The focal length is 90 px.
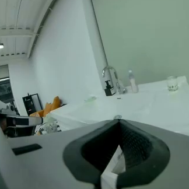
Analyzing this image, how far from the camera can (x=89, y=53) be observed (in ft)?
3.09

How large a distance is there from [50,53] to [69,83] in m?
0.91

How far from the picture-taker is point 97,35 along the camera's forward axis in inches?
37.62

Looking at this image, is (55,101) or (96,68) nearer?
(96,68)

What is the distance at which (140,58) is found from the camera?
2.407 ft

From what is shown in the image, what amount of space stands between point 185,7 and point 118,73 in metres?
0.98

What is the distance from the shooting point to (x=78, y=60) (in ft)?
3.68

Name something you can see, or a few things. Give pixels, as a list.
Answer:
- basin [129,104]

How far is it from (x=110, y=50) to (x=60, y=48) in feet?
2.99

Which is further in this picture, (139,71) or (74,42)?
(74,42)

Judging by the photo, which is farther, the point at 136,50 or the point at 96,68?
the point at 96,68

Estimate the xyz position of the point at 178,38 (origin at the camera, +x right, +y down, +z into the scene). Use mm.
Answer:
(685, -464, 421)

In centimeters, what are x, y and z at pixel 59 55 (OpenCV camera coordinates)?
(-64.7, -65.4, 147.5)

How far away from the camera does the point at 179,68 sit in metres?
0.51

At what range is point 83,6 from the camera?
0.81 meters

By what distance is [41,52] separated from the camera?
2.25m

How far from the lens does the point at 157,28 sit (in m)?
0.51

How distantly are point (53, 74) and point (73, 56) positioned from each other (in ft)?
2.98
